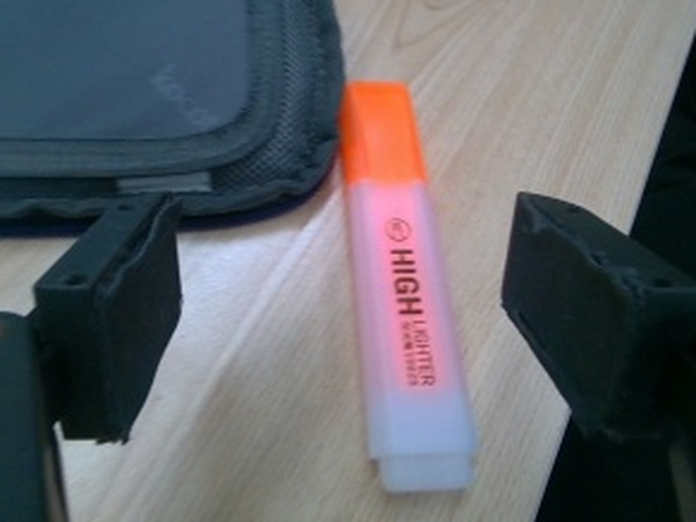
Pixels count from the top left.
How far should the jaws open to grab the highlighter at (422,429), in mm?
25mm

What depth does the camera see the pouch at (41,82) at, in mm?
151mm

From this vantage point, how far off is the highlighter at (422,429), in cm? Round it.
13cm

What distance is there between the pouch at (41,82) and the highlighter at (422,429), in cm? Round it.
14cm

